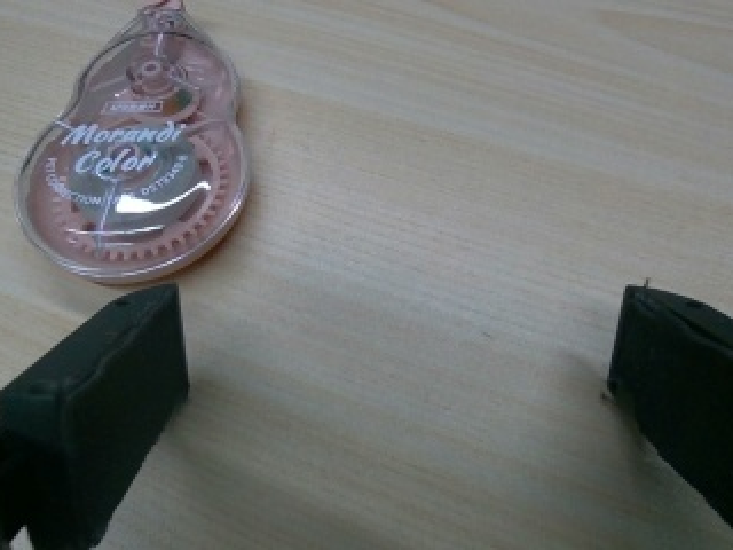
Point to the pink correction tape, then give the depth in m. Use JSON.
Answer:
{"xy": [140, 173], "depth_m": 0.109}

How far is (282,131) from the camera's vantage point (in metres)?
0.136

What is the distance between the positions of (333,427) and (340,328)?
0.069 feet

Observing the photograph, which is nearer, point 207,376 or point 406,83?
point 207,376

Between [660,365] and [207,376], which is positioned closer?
[660,365]

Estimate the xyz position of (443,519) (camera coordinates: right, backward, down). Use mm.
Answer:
(14, -93, 45)

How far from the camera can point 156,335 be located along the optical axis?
76 millimetres

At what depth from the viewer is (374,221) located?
123mm

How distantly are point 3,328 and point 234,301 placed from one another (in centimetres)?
5.1

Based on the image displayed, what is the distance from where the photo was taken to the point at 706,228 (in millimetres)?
124

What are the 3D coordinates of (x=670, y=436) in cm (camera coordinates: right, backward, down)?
(4.7, -7.8, 2.5)

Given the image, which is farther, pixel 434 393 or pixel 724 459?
pixel 434 393

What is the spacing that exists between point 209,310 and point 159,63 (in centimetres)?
6.6

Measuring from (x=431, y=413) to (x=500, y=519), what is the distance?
2.3cm

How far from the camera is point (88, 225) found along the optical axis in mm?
107

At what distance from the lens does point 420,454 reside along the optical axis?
0.098 meters

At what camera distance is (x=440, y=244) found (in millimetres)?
120

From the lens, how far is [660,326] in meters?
0.078
